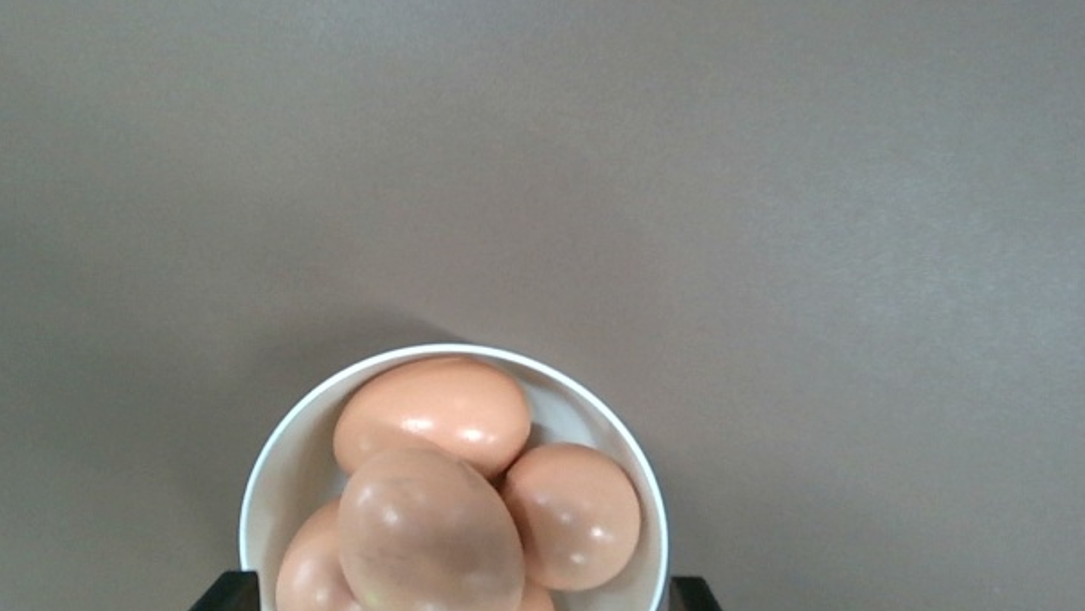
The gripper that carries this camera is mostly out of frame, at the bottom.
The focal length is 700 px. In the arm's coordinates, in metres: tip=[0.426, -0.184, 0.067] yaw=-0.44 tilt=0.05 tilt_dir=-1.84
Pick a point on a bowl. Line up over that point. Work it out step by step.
Bowl: pixel (280, 499)
Spot straight below the gripper: (470, 589)
Error right in the image ≈ -0.057 m
Error up in the image ≈ 0.008 m
Image right, in the arm's axes = (cos(yaw), sin(yaw)) = (cos(-0.44), sin(-0.44)) = (0.905, -0.426)
Image up, in the arm's axes = (-sin(yaw), cos(yaw)) = (0.426, 0.905)
Move = error right · image right + error up · image up = -0.057 · (0.905, -0.426) + 0.008 · (0.426, 0.905) = (-0.048, 0.032) m
New position = tip + move = (0.426, -0.184) + (-0.048, 0.032) = (0.378, -0.152) m
Distance to move = √((-0.048)² + 0.032²) = 0.058 m
Already lined up (within 0.02 m)? 0.058 ≥ 0.02, so no
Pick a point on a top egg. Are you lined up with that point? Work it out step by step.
Top egg: pixel (428, 552)
Spot straight below the gripper: (470, 589)
Error right in the image ≈ -0.009 m
Error up in the image ≈ 0.010 m
Image right, in the arm's axes = (cos(yaw), sin(yaw)) = (cos(-0.44), sin(-0.44)) = (0.905, -0.426)
Image up, in the arm's axes = (-sin(yaw), cos(yaw)) = (0.426, 0.905)
Move = error right · image right + error up · image up = -0.009 · (0.905, -0.426) + 0.010 · (0.426, 0.905) = (-0.004, 0.013) m
New position = tip + move = (0.426, -0.184) + (-0.004, 0.013) = (0.422, -0.171) m
Distance to move = √((-0.004)² + 0.013²) = 0.014 m
Lined up (within 0.02 m)? 0.014 < 0.02, so yes
